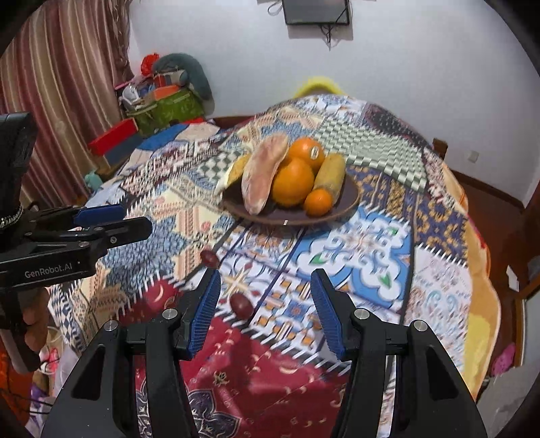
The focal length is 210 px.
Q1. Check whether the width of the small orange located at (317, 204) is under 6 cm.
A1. yes

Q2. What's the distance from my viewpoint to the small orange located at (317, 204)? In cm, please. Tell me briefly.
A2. Approximately 23.0 cm.

